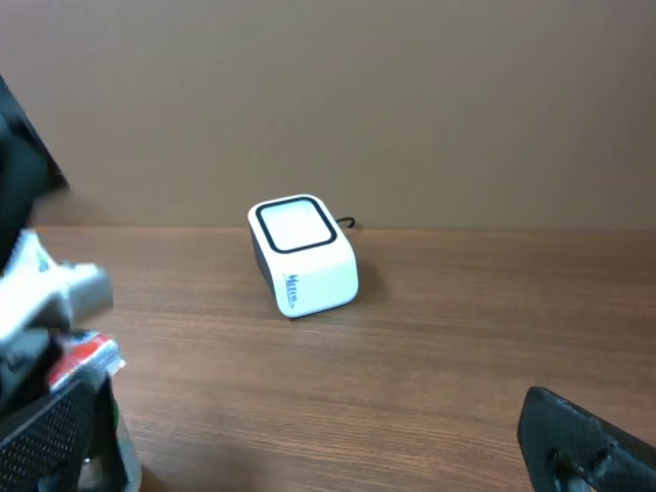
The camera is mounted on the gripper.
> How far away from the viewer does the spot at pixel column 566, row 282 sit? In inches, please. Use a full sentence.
From where the picture was taken, the spot at pixel column 566, row 282 is about 18.9 inches away.
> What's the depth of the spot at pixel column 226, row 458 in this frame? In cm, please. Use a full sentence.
The distance between the lens and the spot at pixel column 226, row 458 is 30.4 centimeters.
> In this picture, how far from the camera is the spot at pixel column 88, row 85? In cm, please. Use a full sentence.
The distance between the lens and the spot at pixel column 88, row 85 is 61.8 centimeters.
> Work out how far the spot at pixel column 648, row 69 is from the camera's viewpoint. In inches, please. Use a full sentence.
Measured from the camera, the spot at pixel column 648, row 69 is 19.3 inches away.
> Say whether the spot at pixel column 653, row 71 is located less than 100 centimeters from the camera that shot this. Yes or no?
yes
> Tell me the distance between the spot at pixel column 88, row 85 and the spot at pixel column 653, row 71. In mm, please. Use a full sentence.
The spot at pixel column 88, row 85 and the spot at pixel column 653, row 71 sit about 710 millimeters from each other.
